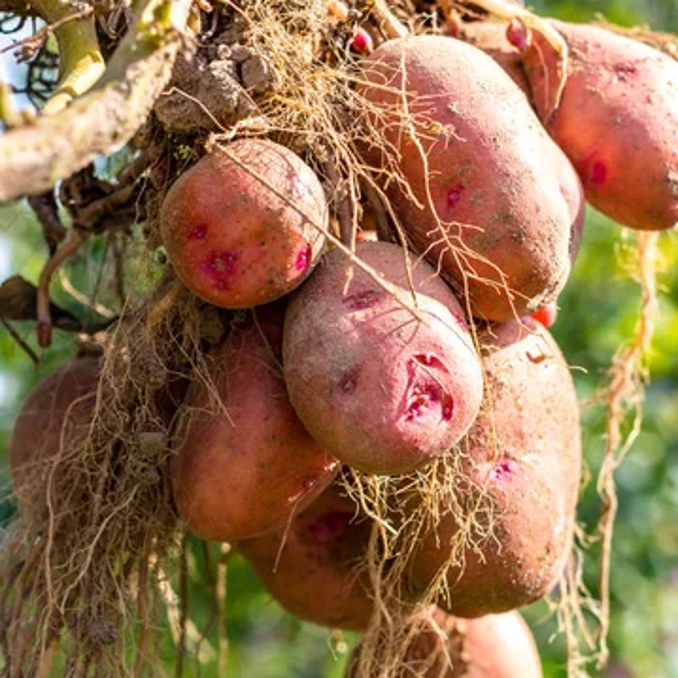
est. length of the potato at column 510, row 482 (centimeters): 9.3
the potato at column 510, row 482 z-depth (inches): 27.1
